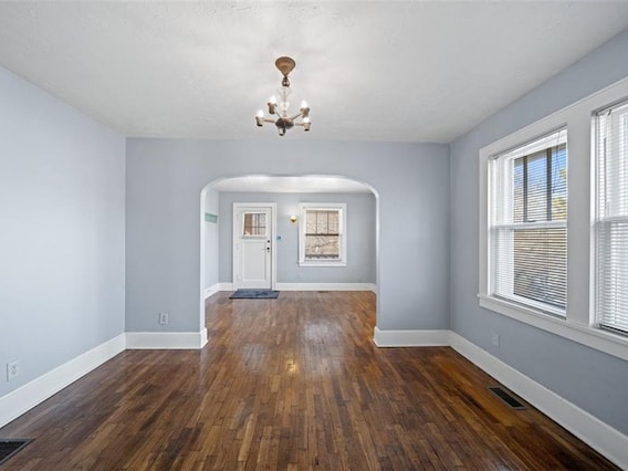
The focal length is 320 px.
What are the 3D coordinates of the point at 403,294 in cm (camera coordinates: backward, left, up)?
(-400, -111, -74)

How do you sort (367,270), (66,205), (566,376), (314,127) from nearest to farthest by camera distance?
(566,376), (66,205), (314,127), (367,270)

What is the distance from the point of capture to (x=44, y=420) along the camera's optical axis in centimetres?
227

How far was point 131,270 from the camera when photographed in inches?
148

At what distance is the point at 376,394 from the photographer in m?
2.74

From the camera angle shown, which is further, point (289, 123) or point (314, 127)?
point (314, 127)

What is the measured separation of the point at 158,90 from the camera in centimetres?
257

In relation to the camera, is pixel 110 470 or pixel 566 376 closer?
pixel 110 470

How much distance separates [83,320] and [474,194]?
4250 millimetres

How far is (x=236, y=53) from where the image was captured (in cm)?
206

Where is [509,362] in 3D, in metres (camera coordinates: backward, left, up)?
(-2.91, -1.76, -1.14)

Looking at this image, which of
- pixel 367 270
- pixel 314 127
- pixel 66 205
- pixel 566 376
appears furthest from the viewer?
pixel 367 270

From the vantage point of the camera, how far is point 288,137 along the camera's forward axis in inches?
151

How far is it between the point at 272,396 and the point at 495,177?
2.95 m

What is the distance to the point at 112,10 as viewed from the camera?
167 centimetres

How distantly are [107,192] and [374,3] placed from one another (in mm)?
3235

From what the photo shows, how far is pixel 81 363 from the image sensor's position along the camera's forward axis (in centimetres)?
299

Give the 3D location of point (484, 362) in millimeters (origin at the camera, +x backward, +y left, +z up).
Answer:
(-3255, -1725, -1283)

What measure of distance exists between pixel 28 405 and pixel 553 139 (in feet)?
15.1

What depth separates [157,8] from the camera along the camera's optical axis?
1.66m

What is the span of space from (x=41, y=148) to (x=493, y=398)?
14.1ft

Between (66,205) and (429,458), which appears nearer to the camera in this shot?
(429,458)

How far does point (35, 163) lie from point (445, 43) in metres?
3.15
